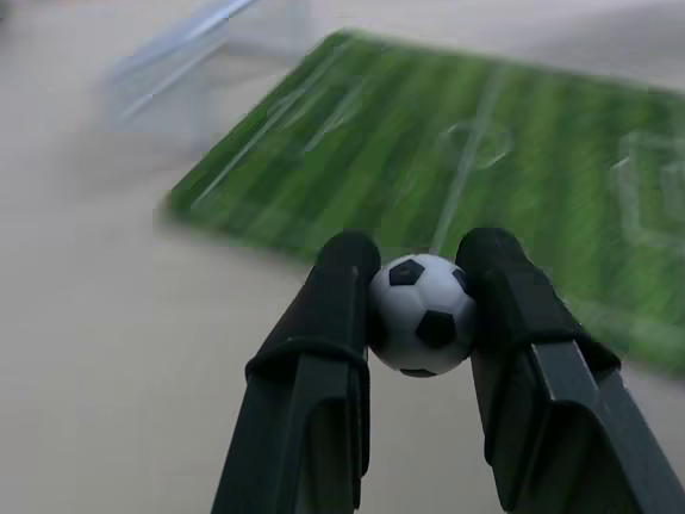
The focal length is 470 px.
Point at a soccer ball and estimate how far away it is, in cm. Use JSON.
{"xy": [422, 313], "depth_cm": 7.7}
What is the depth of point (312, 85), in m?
0.282
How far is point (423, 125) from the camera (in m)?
0.252
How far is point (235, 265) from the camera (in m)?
0.185
